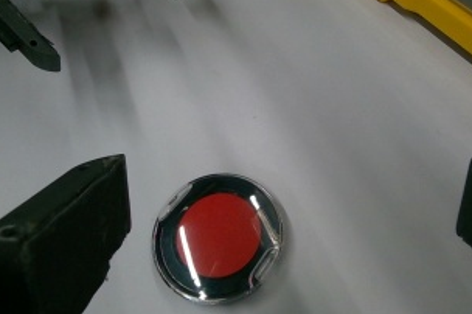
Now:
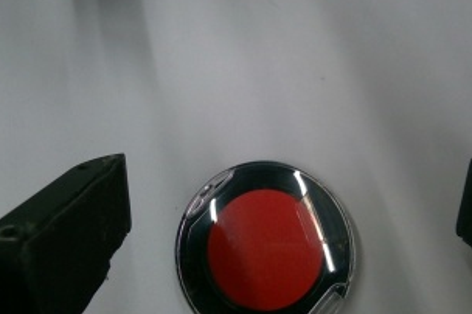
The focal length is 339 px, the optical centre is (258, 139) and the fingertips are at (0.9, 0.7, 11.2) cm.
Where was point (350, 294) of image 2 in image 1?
[281, 258]
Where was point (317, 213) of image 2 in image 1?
[256, 206]
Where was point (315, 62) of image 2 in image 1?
[249, 107]
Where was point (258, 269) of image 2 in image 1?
[213, 250]
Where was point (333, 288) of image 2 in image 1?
[267, 253]
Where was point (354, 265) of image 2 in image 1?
[282, 236]
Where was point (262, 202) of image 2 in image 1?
[215, 203]
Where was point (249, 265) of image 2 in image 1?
[206, 248]
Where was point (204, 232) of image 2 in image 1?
[172, 230]
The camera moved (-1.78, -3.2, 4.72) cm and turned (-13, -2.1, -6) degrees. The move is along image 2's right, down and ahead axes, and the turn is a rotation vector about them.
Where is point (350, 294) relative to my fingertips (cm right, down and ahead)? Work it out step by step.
Match in image 1: (281, 258)
Lens distortion: small
Without the rotation = (281, 258) rotated by (13, 2.1, 6) degrees = (284, 179)
Parallax in y = 179 - 294 = -115 px
Pixels from centre = 179 - 139 = 40 px
Depth = (focal length * move down - pixels from centre * move ahead) / parallax = (339 * (-3.2) - 40 * 4.72) / (-115) = (-1084.8 - 188.8) / (-115) = -1273.6 / (-115) = 11.1 cm
Right of the camera = (x - centre x) * depth / focal length = (350 - 258) * 11.1 / 339 = 3.0 cm
Down from the camera = (y - centre y) * depth / focal length = (294 - 139) * 11.1 / 339 = 5.1 cm
From the fingertips = (right, down, depth) - fingertips = (3.0, 5.1, 11.1) - (0.9, 0.7, 11.2) = (2.1, 4.4, -0.1) cm
Between the fingers? no
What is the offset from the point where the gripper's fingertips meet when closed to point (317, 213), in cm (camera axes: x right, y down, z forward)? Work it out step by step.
Match in image 1: (256, 206)
Lens distortion: small
Without the rotation = (256, 206) rotated by (13, 2.1, 6) degrees = (266, 128)
Parallax in y = 128 - 213 = -85 px
Pixels from centre = 128 - 139 = -11 px
Depth = (focal length * move down - pixels from centre * move ahead) / parallax = (339 * (-3.2) - (-11) * 4.72) / (-85) = (-1084.8 - (-51.92)) / (-85) = -1032.88 / (-85) = 12.2 cm
Right of the camera = (x - centre x) * depth / focal length = (317 - 258) * 12.2 / 339 = 2.1 cm
Down from the camera = (y - centre y) * depth / focal length = (213 - 139) * 12.2 / 339 = 2.7 cm
From the fingertips = (right, down, depth) - fingertips = (2.1, 2.7, 12.2) - (0.9, 0.7, 11.2) = (1.2, 2.0, 1.0) cm
Between the fingers? no
